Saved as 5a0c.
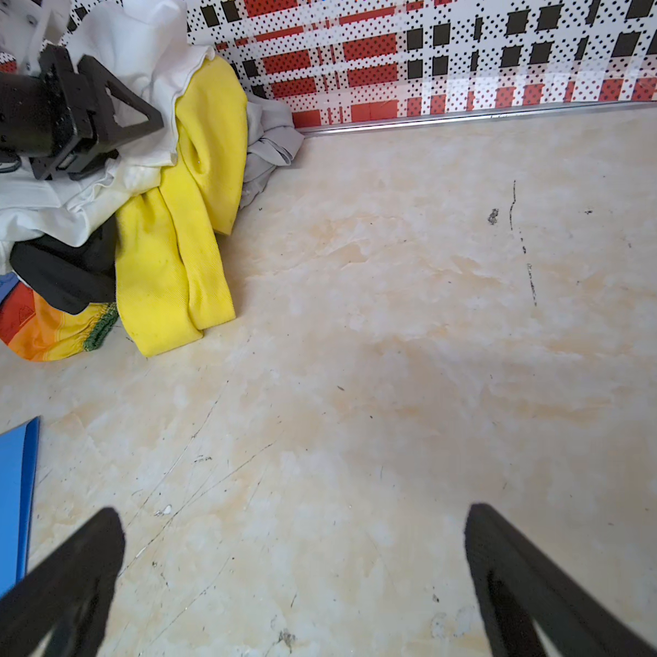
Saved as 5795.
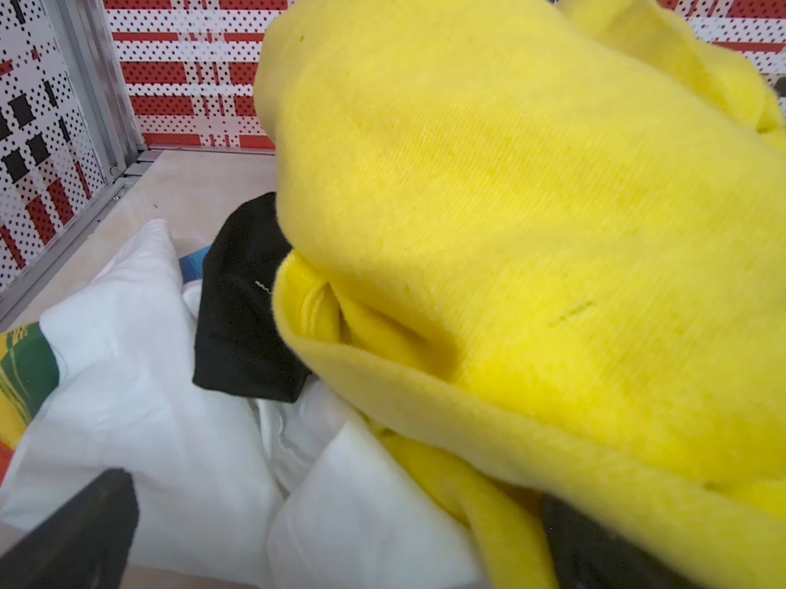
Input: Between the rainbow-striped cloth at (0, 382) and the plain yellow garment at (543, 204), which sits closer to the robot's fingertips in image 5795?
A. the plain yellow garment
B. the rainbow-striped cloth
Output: A
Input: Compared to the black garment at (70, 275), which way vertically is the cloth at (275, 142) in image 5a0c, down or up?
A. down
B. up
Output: B
